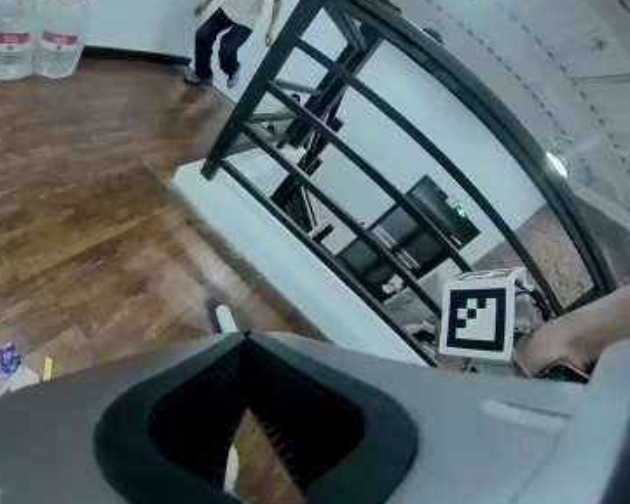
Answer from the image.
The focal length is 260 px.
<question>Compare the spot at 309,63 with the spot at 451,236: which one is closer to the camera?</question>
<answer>I'd say the spot at 309,63.</answer>
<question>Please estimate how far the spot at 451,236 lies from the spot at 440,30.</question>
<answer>About 4.21 m, straight-line.</answer>
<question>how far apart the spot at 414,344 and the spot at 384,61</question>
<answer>It's about 4.45 m.</answer>
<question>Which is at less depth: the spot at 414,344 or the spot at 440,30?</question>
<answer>I'd say the spot at 414,344.</answer>
